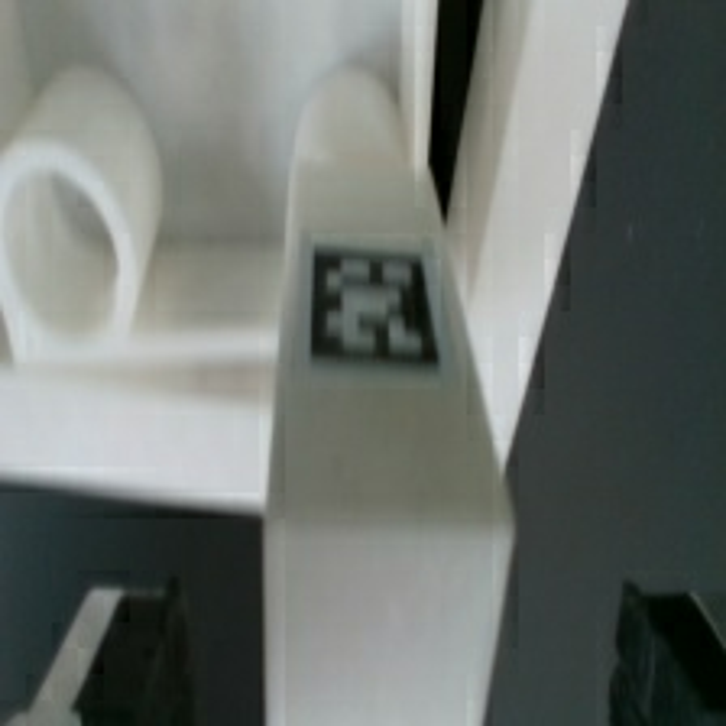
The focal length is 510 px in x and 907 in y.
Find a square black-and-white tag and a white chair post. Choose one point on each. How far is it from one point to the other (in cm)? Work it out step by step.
Square black-and-white tag: at (374, 306), depth ≈ 8.5 cm
White chair post: at (384, 455), depth ≈ 6.8 cm
Offset across the image ≈ 1.2 cm
Depth offset = 8.5 − 6.8 = 1.7 cm
Straight-line distance = √(offset across the image² + depth offset²) = √(1.2² + 1.7²) = 2.1 cm
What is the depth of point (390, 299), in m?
0.09
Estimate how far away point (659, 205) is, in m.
0.16
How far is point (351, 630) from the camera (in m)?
0.07
